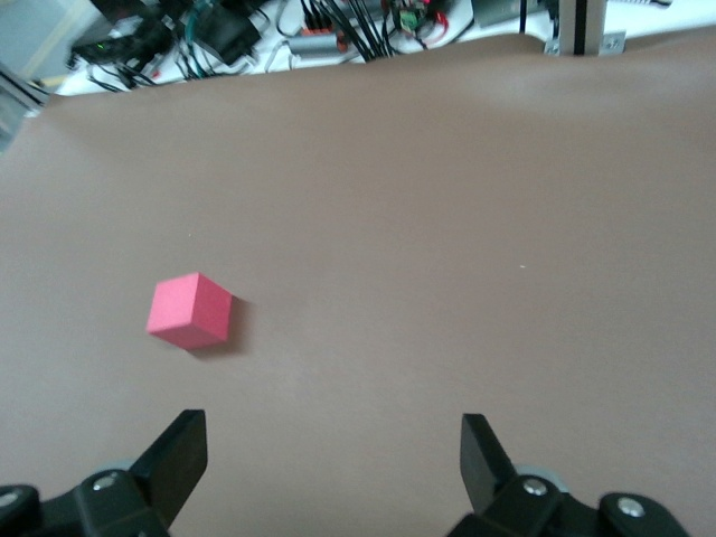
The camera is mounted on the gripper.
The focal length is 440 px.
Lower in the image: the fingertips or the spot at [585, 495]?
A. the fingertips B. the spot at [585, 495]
B
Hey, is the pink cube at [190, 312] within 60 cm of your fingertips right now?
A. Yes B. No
A
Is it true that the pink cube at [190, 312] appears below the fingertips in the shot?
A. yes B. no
B
